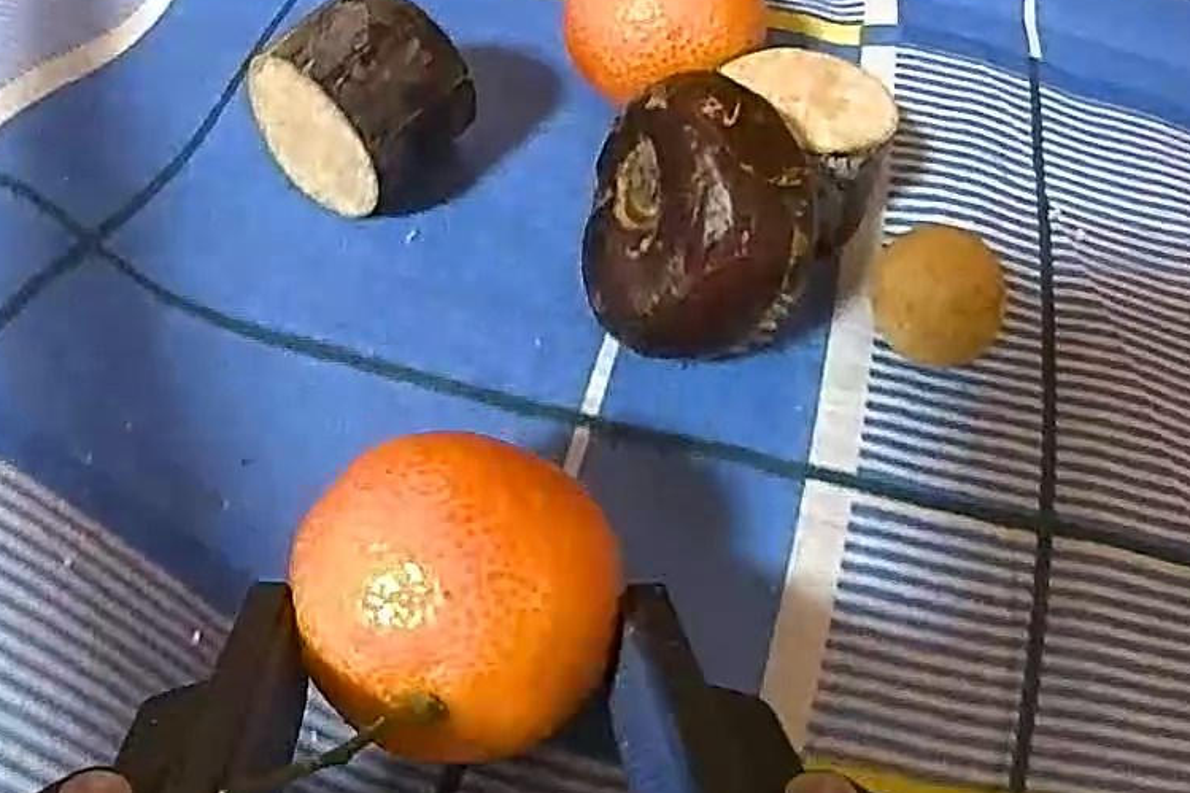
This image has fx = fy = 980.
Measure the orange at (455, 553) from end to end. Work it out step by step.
Physical size ≈ 3.8 cm
Edge pixels: (455, 433), (455, 762)
Apparent size = 762 - 433 = 329 px
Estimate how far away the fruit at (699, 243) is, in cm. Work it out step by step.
Physical size ≈ 4.2 cm
Edge pixels: (699, 72), (699, 355)
Apparent size = 355 - 72 = 283 px
Depth = focal length × physical size / apparent size = 980 × 4.2 / 283 = 14.5 cm
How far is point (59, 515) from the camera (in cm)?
12.5
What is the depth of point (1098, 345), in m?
0.14
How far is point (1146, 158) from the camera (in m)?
0.16
